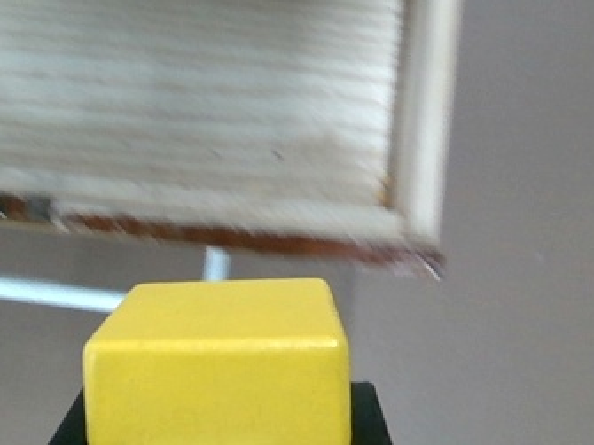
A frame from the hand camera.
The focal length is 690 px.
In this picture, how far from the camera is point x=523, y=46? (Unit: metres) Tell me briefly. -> The camera is separated from point x=523, y=46 by 0.427 m.
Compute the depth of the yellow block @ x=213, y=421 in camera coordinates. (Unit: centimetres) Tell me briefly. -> The yellow block @ x=213, y=421 lies at roughly 13.3 cm from the camera.
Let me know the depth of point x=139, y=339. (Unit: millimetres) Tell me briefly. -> In camera coordinates, point x=139, y=339 has a depth of 133 mm.
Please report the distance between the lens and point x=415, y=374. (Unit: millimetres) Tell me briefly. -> The distance from the camera to point x=415, y=374 is 424 mm.
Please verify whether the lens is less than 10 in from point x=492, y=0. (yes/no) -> no
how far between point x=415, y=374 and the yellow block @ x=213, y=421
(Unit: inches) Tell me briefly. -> The distance from point x=415, y=374 to the yellow block @ x=213, y=421 is 12.1 in.
